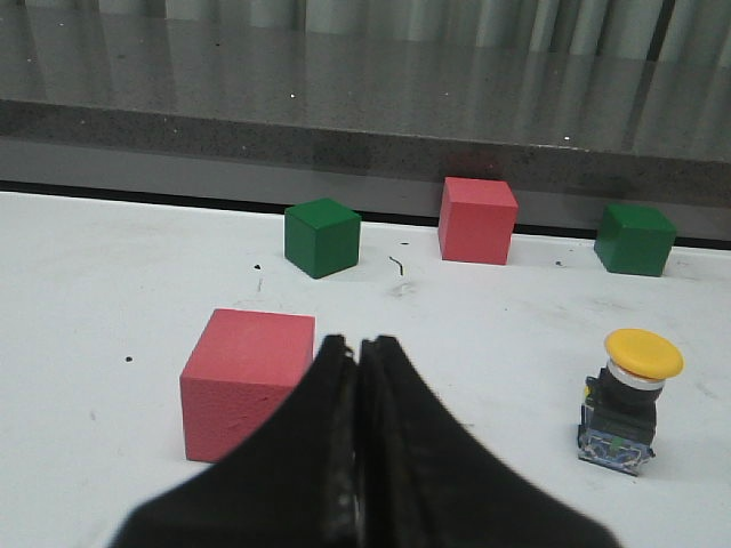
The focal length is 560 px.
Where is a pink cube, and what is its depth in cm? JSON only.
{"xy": [478, 214], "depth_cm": 49.5}
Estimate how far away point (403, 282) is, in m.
0.481
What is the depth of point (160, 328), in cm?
40.1
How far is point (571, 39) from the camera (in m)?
1.131
